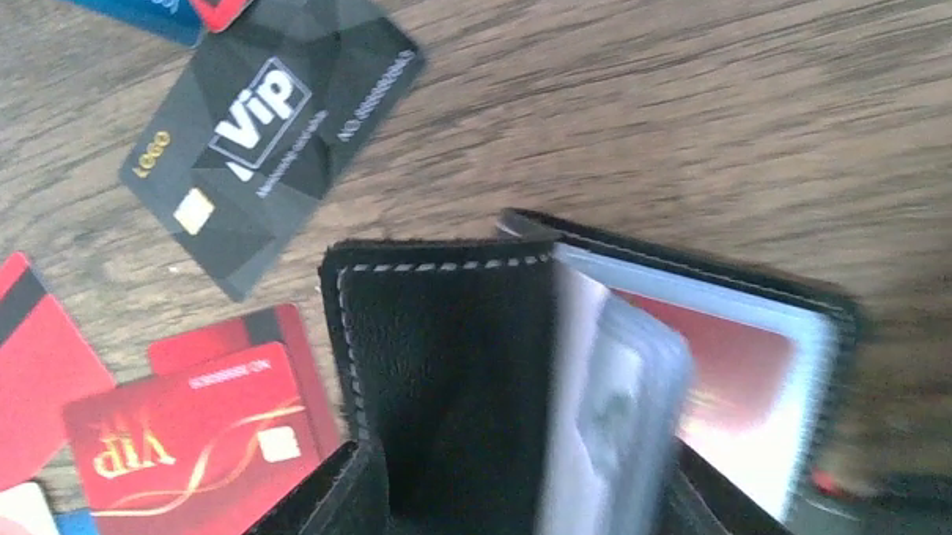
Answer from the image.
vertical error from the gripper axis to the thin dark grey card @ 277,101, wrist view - 40 millimeters up
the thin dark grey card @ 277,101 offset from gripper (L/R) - 60 millimeters left
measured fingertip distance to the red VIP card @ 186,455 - 127 millimeters
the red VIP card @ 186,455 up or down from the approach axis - down
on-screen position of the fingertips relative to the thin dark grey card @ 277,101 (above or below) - below
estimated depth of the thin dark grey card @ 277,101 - 158 millimeters
